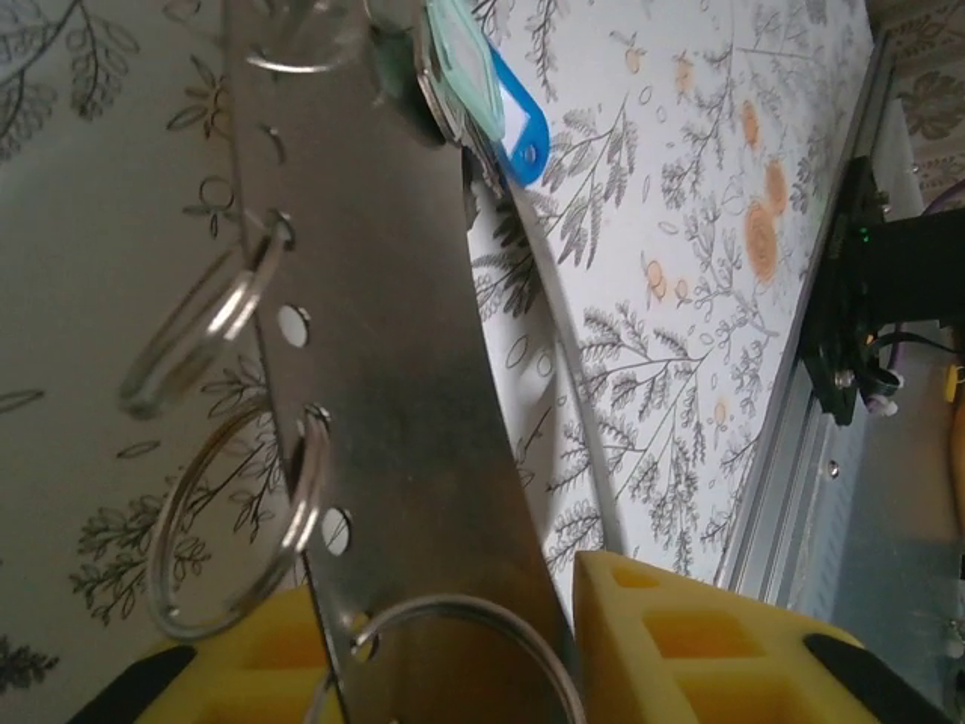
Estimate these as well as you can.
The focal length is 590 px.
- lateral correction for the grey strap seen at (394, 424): Left.
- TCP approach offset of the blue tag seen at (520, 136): 9 cm.
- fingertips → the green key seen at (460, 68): 10 cm.
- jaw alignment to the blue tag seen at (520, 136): 1 cm to the right, 6 cm up.
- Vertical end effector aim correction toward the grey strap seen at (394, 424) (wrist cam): Up.
